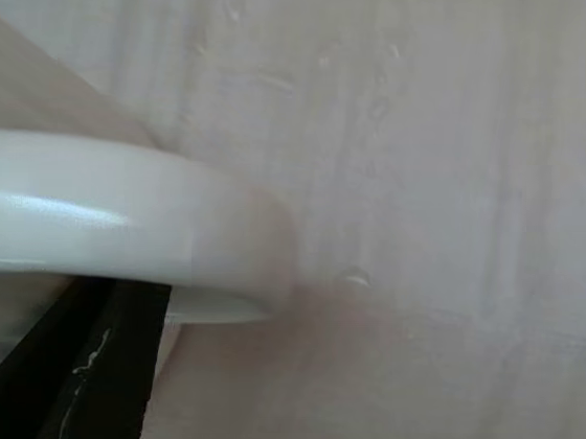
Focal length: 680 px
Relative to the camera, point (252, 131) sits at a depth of 173 millimetres.
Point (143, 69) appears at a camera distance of 187 millimetres.
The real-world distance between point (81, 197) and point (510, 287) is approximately 94 millimetres.
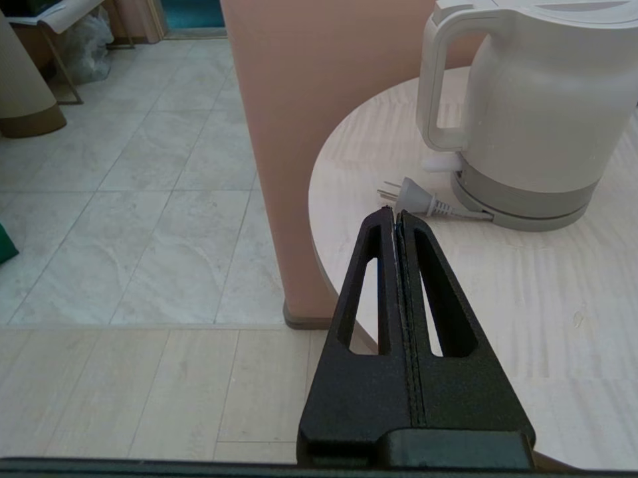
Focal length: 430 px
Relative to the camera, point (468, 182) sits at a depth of 415 millimetres.
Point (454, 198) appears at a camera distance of 435 millimetres.
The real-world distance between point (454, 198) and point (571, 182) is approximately 109 millimetres.
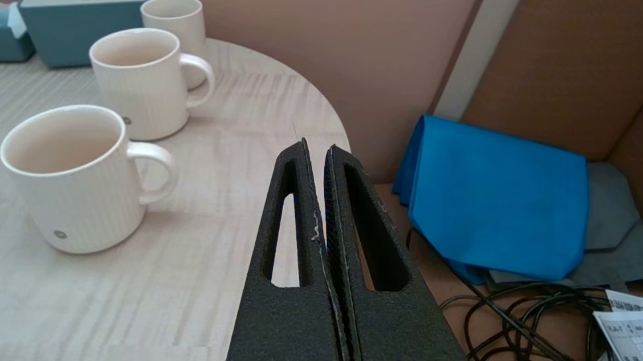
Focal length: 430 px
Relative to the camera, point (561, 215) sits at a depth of 731 millimetres.
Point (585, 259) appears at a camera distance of 745 millimetres.
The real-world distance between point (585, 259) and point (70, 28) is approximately 878 millimetres.
